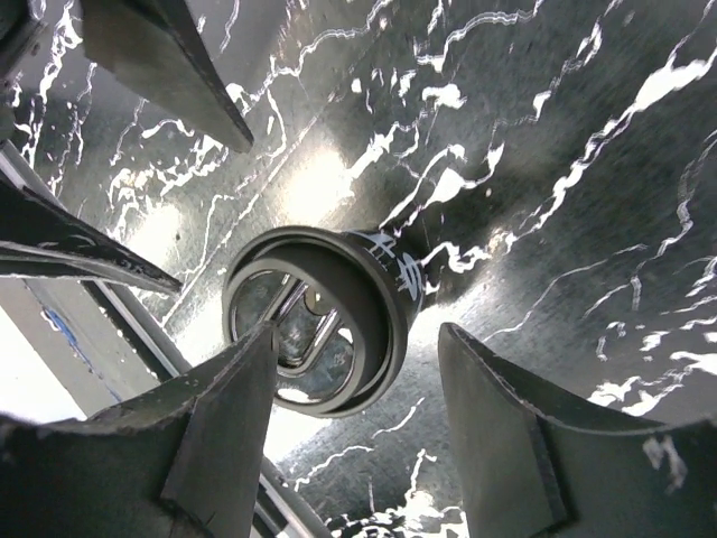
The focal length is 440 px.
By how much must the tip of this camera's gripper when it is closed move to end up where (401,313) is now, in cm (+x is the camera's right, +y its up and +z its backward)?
(1.8, 0.3, -3.0)

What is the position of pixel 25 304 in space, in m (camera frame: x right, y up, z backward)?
(-0.342, -0.031, -0.439)

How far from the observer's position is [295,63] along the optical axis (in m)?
0.27

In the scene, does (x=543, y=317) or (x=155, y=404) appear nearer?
(x=155, y=404)

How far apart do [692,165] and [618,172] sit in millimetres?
30

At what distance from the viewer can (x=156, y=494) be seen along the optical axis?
6.1cm

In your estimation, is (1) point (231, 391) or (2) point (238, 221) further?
(2) point (238, 221)

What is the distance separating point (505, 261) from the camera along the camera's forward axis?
246mm

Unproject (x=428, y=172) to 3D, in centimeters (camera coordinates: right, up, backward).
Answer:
(3.8, 5.8, -25.2)

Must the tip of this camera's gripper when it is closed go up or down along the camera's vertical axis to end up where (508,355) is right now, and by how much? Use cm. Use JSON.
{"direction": "down", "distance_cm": 2.9}

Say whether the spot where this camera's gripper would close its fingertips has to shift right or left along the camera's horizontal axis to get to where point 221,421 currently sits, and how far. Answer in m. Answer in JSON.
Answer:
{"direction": "left", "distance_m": 0.026}

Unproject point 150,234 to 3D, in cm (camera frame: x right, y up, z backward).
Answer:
(-17.1, 3.1, -35.3)

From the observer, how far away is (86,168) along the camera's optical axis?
365 millimetres

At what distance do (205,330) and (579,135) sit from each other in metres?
0.29

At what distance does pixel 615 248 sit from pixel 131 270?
0.22 m

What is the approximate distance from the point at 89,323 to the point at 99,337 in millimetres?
17

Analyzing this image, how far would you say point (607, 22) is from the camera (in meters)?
0.20

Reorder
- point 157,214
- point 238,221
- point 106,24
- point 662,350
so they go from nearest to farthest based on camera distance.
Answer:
point 106,24 → point 662,350 → point 238,221 → point 157,214

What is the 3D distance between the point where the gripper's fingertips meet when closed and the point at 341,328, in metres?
0.03

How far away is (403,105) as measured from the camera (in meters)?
0.25

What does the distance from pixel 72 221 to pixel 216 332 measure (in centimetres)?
22.2

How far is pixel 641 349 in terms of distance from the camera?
8.98 inches

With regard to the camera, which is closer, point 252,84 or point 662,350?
point 662,350

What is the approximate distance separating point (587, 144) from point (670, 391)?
0.446ft

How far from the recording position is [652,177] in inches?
8.24

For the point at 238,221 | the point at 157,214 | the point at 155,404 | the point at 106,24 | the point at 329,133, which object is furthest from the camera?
the point at 157,214

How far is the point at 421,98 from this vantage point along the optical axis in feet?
0.80
